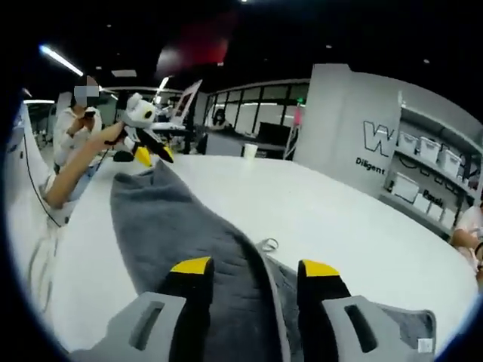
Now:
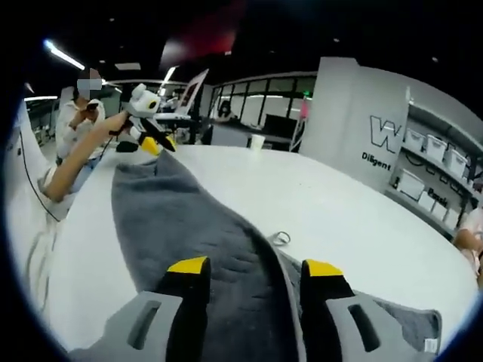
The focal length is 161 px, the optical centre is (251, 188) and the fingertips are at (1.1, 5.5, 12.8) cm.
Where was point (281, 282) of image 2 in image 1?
[267, 285]
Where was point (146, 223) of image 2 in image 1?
[142, 231]
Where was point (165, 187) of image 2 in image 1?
[160, 197]
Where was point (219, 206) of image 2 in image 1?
[210, 214]
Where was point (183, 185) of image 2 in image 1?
[177, 194]
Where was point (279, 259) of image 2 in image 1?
[266, 264]
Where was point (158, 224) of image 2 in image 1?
[154, 232]
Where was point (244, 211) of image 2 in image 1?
[234, 220]
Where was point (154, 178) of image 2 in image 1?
[150, 188]
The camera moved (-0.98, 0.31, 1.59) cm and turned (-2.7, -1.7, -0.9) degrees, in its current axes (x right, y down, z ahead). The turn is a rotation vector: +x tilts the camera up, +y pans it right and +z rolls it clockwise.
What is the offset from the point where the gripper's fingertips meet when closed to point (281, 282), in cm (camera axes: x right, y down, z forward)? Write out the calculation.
Same point in image 1: (267, 285)
Lens distortion: too large to triangulate
Estimated depth ≈ 14.9 cm
Right of the camera ≈ 3.3 cm
Down from the camera ≈ 10.2 cm
From the fingertips = (right, down, depth) − fingertips = (3.3, 10.2, 14.9) − (1.1, 5.5, 12.8) = (2.2, 4.7, 2.1) cm
Between the fingers? no
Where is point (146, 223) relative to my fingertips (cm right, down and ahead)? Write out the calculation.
Same point in image 1: (142, 231)
Lens distortion: too large to triangulate
Estimated depth ≈ 18.1 cm
Right of the camera ≈ -14.4 cm
Down from the camera ≈ 4.8 cm
From the fingertips = (right, down, depth) − fingertips = (-14.4, 4.8, 18.1) − (1.1, 5.5, 12.8) = (-15.5, -0.7, 5.3) cm
Between the fingers? no
